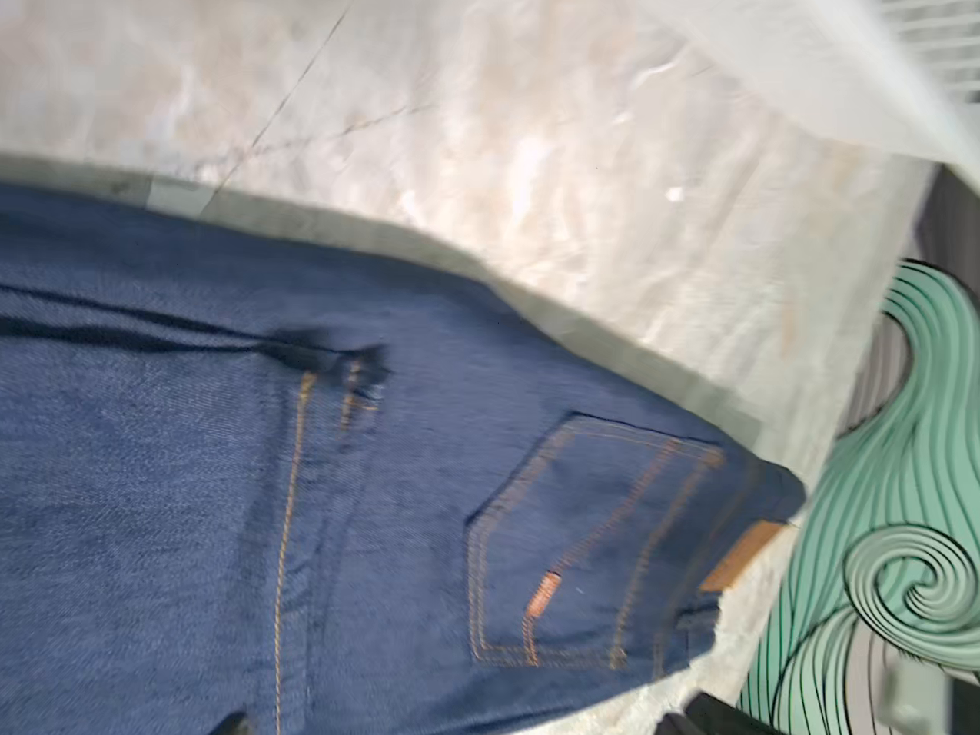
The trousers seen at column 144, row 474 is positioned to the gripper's left.
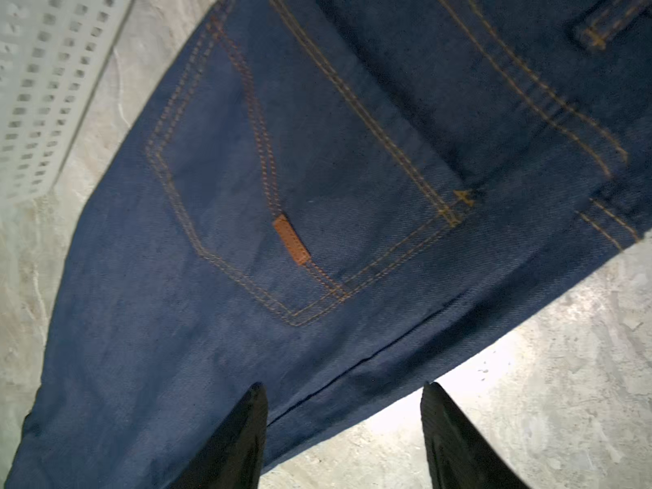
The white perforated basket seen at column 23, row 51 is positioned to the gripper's left.
